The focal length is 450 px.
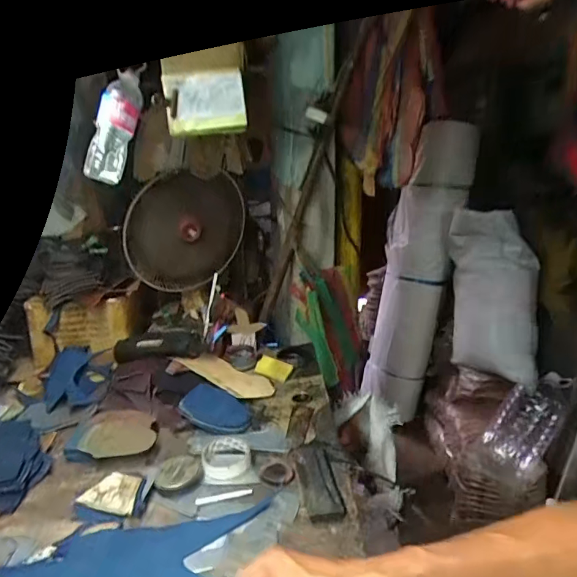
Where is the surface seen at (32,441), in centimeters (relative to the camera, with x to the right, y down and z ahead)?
(-47.9, 28.7, 84.1)

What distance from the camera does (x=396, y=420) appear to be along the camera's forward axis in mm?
1122

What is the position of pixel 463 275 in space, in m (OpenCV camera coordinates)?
(0.756, -0.057, 1.943)

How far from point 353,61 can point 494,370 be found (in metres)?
1.39

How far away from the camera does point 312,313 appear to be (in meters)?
1.06

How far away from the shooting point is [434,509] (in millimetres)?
1785

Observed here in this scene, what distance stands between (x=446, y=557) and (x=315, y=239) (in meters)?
0.92

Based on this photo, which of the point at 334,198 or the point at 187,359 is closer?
the point at 187,359

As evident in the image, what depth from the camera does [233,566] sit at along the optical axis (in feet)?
1.88

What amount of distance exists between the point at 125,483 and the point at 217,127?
640 millimetres

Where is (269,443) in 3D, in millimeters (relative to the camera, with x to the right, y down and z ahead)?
(-37, 300, 872)

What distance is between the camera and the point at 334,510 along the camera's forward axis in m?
0.66

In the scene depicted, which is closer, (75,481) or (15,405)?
(75,481)

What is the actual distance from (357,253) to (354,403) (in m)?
0.44

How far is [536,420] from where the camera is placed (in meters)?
1.61

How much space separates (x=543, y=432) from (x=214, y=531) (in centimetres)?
139.4

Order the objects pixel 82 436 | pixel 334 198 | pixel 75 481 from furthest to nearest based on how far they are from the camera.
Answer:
pixel 334 198
pixel 82 436
pixel 75 481

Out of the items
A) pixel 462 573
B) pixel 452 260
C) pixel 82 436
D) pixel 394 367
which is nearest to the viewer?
pixel 462 573

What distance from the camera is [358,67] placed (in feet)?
3.38

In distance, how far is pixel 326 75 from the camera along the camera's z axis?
103.0 centimetres

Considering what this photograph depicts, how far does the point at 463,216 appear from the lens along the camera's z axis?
6.074 feet

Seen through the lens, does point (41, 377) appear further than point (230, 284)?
No

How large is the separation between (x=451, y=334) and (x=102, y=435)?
5.382 feet
